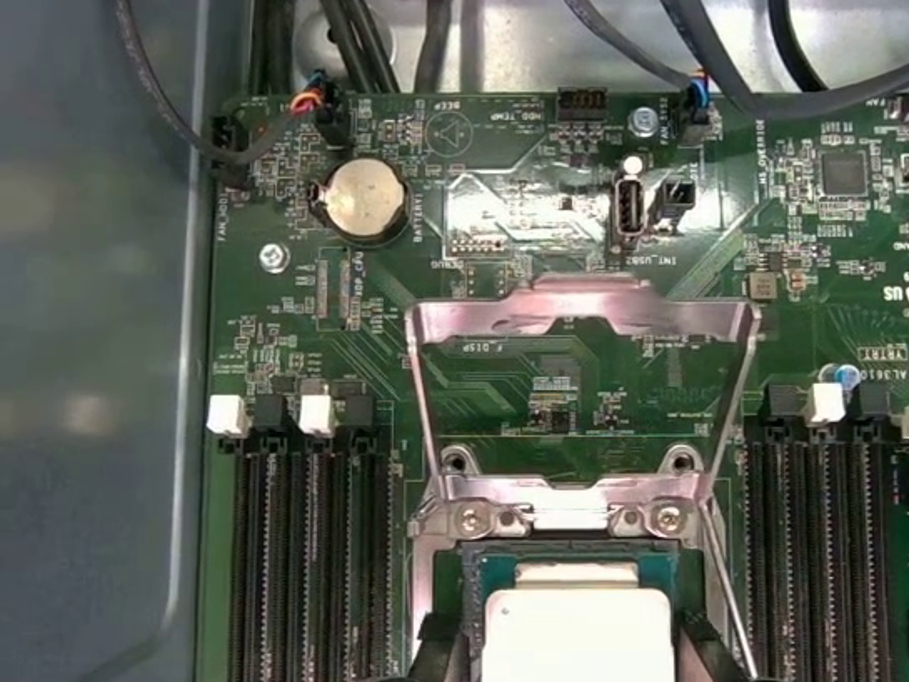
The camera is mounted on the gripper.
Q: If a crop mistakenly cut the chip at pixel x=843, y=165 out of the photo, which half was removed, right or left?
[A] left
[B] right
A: B
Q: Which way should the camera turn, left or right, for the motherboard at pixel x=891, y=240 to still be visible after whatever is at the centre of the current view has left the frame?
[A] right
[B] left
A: A
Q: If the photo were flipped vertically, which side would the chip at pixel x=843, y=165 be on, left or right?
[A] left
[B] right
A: B
